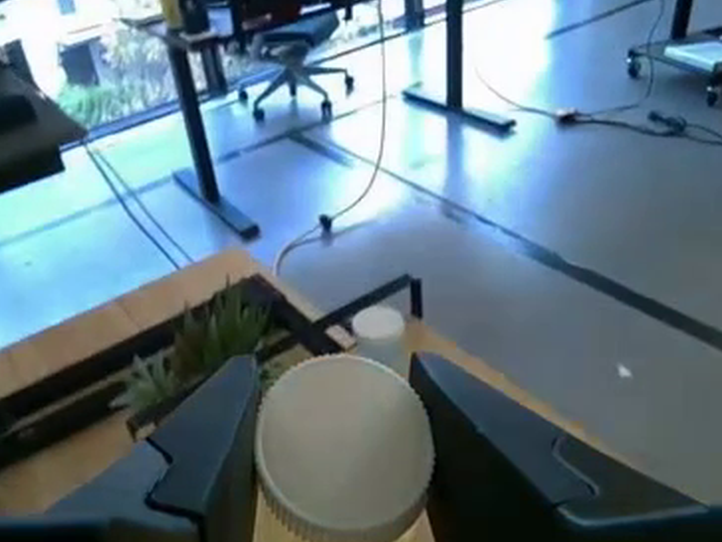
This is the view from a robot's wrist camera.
**Question:** Please tell me the depth of the medicine bottle seen at (348, 453) as seen from the camera. A rough figure will do. Tell me briefly.
**Answer:** I'd say 9 cm.

**Question:** Can you tell if point (562, 68) is more than 700 cm away from the camera? Write 1 for yes and 0 for no.
**Answer:** 0

**Question:** Give me the direct distance from point (457, 12) to the white cap seen at (282, 479). A rough figure will do. Tell me briefly.
**Answer:** roughly 344 cm

**Question:** How far away from the viewer does the white cap seen at (282, 479) sit? A rough figure will do. Tell me briefly.
**Answer:** The depth is 9 cm.

